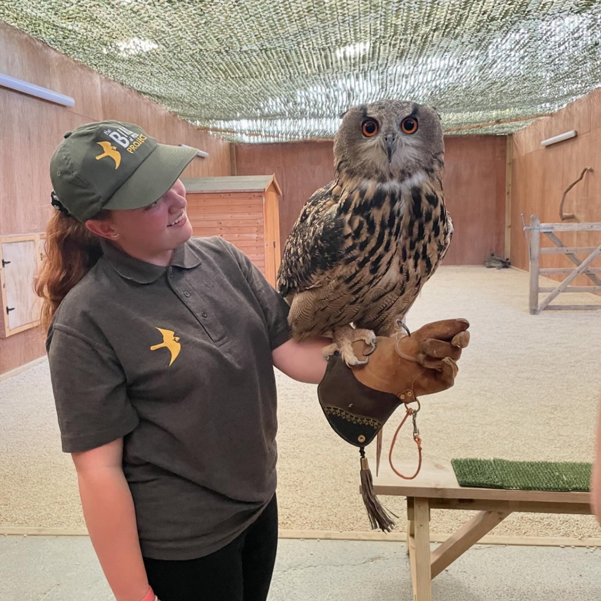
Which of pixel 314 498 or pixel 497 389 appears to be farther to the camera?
pixel 497 389

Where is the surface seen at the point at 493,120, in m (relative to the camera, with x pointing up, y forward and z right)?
(2.45, 7.08, 2.64)

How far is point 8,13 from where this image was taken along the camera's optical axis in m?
3.21

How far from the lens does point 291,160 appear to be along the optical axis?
30.2 feet

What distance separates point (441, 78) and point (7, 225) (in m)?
3.57

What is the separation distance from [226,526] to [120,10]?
3051mm

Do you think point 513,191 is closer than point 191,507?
No

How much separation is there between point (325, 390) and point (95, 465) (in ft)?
1.54

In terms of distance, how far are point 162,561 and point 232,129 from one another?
22.2 feet

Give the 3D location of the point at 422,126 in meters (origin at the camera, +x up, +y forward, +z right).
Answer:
(0.35, 1.06, 0.25)

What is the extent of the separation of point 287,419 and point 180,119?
16.4 feet

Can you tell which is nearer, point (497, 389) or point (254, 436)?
point (254, 436)

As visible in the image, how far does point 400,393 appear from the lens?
3.46 feet

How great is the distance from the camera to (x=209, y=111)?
5.76 metres

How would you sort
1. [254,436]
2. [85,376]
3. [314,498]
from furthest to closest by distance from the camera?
[314,498] > [254,436] > [85,376]

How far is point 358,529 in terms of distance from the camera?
201 cm

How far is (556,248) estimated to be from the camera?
559 centimetres

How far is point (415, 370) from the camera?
1.02 meters

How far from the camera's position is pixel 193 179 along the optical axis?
5672 millimetres

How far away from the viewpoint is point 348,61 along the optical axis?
3.89m

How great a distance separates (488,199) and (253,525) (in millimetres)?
9113

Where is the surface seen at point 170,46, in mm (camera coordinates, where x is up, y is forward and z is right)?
(1771, 3627, -906)

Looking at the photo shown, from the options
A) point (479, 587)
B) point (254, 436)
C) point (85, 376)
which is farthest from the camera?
point (479, 587)
